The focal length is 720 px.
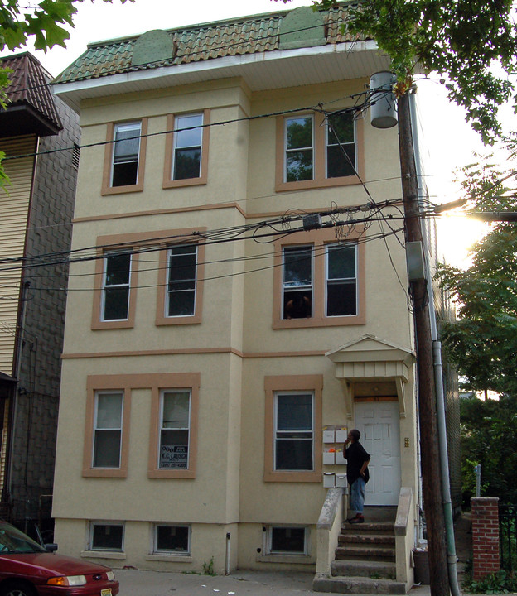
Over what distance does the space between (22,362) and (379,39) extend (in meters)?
11.8

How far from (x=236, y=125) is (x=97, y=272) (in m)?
4.63

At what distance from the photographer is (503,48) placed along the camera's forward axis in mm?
9602

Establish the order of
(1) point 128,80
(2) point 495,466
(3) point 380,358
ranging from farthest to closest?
(2) point 495,466
(1) point 128,80
(3) point 380,358

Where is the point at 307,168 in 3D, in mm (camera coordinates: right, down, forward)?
(1123, -2953, 16359)

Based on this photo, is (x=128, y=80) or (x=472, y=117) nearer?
(x=472, y=117)

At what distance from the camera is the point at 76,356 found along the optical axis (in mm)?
16047

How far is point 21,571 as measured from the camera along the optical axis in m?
9.66

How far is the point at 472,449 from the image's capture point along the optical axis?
22.3 meters

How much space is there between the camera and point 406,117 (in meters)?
11.5

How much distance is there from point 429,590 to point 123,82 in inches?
492

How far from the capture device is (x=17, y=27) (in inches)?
275

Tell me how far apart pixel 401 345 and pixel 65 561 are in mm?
7570

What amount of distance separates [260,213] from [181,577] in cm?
779

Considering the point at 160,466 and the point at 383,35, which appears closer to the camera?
the point at 383,35

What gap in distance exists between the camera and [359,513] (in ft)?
44.9

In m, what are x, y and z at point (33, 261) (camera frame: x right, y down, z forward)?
(-5.54, -0.91, 17.69)

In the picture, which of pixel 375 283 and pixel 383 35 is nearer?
pixel 383 35

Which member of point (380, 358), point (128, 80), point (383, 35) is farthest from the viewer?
point (128, 80)

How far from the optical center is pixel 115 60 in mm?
17109

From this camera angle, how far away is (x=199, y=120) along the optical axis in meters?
16.6

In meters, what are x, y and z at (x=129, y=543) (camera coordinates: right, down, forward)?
(-2.63, 5.01, 14.64)

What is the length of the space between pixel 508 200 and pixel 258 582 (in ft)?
33.7
